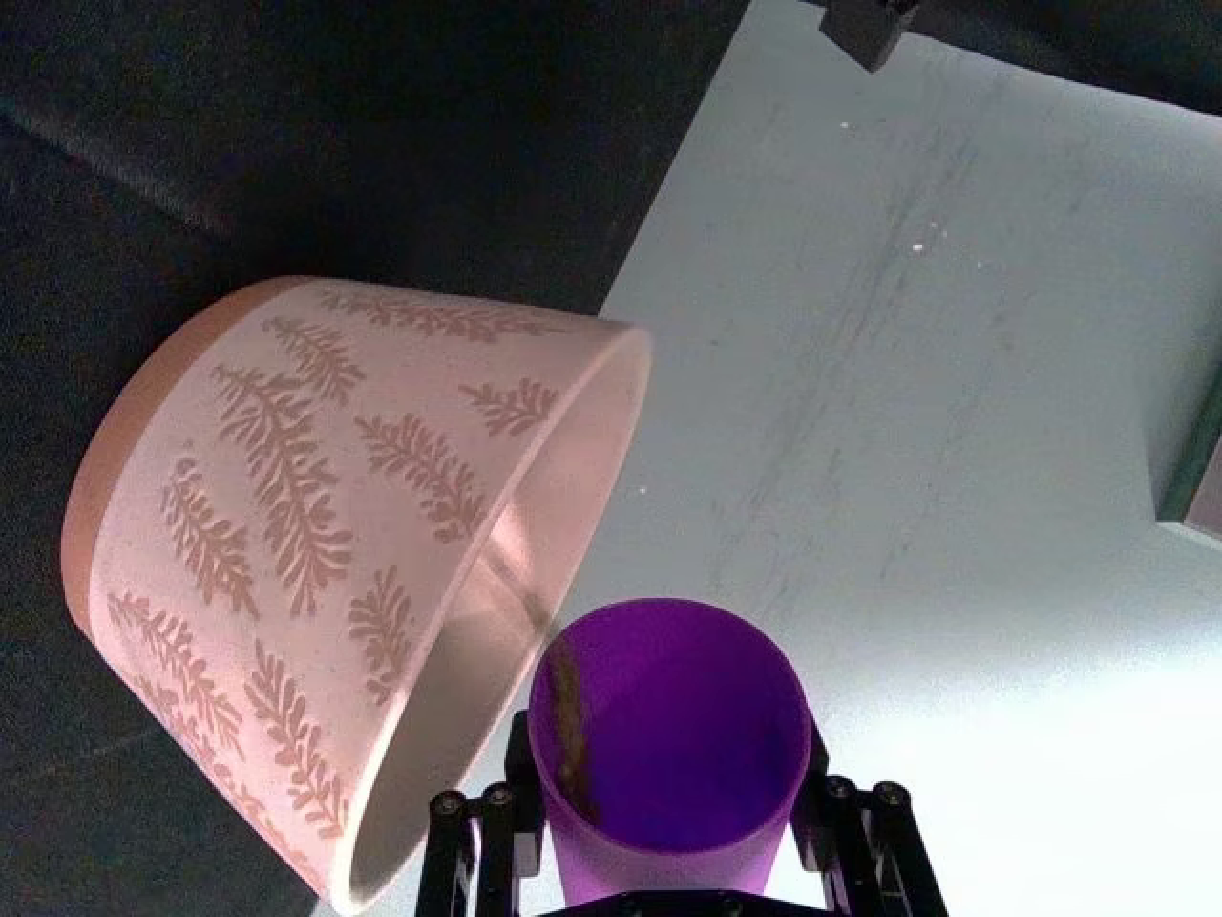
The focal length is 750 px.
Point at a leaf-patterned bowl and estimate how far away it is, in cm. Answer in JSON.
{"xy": [337, 505], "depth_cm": 11.3}
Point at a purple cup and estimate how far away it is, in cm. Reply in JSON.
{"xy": [694, 705], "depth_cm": 16.4}
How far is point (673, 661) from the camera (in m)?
0.162
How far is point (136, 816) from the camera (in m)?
0.207
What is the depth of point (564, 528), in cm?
22.8
